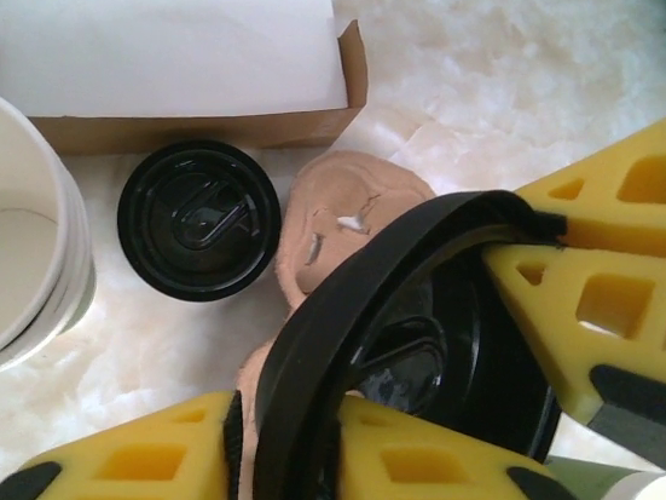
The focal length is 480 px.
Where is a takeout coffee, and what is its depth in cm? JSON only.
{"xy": [197, 220], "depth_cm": 27.7}
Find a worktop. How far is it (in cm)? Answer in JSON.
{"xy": [481, 57], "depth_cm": 37.7}
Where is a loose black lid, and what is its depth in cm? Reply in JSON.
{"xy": [421, 361], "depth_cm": 12.2}
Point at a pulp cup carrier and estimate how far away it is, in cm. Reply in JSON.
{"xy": [324, 220], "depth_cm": 31.7}
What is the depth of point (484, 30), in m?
0.383
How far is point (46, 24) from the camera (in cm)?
26.1
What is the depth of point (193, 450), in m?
0.069
